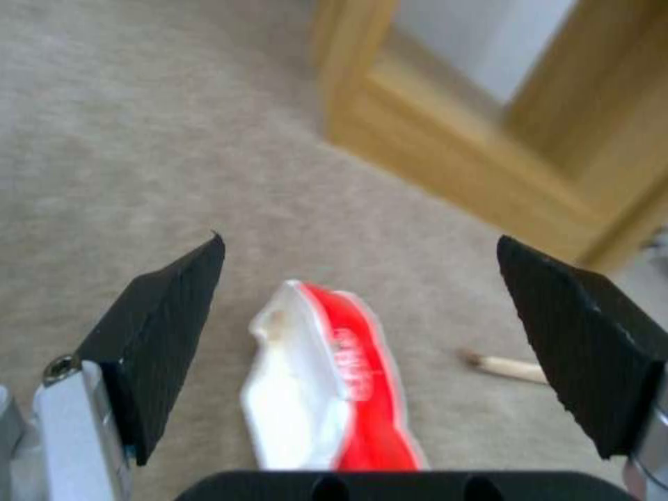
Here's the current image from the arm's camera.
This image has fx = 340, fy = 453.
How much further from the lens than the point at (550, 330) is the point at (451, 21), in cm? Number only. 96.2
How much further from the lens than the point at (548, 293) is the point at (461, 144), in cm? Number only. 44.8
How much further from the lens than the point at (567, 369) is the point at (466, 174), in cm? Number only. 48.5
